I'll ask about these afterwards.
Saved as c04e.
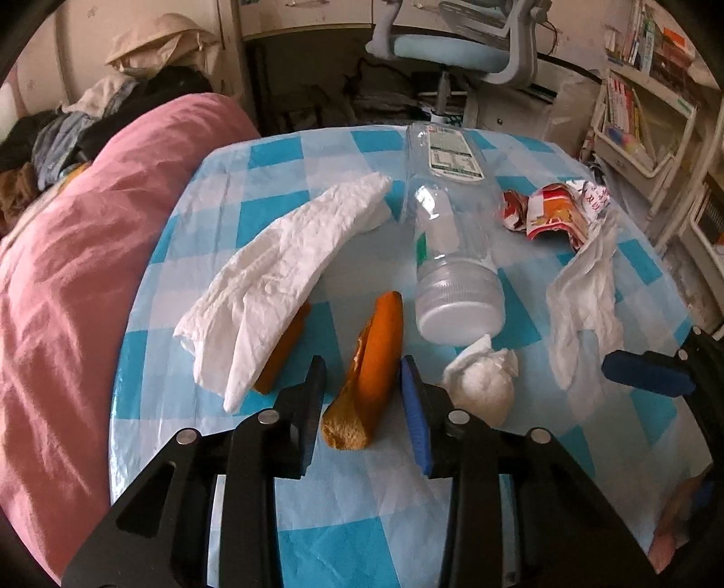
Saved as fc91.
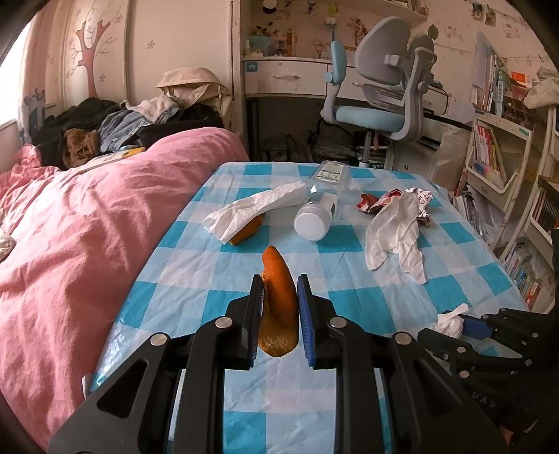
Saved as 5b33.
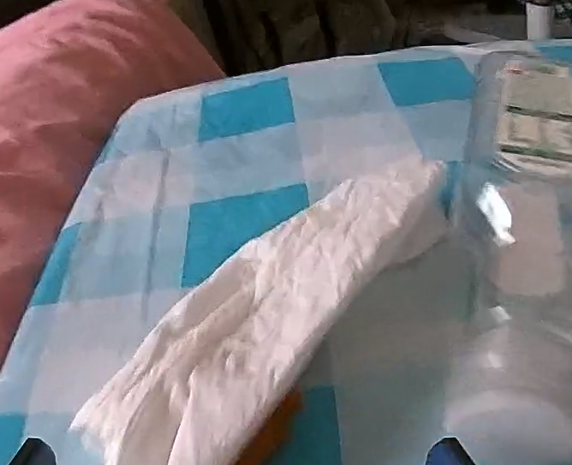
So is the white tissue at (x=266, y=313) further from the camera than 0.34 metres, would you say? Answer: no
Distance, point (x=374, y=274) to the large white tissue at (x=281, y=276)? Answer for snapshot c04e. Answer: 0.058 metres
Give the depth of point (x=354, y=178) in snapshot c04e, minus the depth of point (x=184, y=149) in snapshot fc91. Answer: -0.229 metres
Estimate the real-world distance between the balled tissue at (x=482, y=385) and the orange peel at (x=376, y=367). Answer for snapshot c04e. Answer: 0.047 metres
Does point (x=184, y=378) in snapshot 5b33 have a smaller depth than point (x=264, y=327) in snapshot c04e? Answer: no
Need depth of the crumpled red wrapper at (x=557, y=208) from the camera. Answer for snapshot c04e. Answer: 0.167 metres
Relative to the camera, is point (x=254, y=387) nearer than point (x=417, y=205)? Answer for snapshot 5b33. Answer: yes
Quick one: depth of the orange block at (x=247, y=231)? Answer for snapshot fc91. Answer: 0.253 metres
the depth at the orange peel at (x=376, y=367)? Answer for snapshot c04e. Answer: 0.112 metres
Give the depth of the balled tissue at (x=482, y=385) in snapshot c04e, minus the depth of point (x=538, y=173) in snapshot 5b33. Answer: -0.037 metres
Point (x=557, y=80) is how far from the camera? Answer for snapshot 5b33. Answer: 0.177 metres
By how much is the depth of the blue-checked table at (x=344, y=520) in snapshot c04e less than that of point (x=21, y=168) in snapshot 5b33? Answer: 0.201 metres
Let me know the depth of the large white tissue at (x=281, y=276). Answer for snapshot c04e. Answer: 0.124 metres
